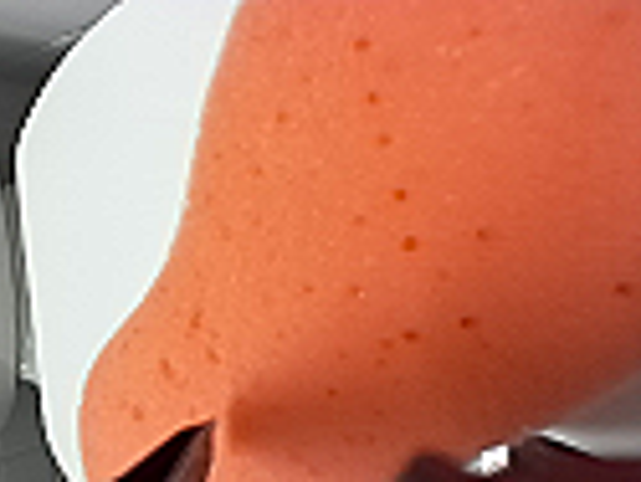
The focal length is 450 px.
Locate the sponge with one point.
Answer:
[417, 233]

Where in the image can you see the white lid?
(110, 192)

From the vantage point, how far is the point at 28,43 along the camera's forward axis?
1.422ft

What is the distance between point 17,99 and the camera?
0.557m

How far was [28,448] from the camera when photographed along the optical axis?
2.024 ft

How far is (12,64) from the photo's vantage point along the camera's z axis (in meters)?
0.493
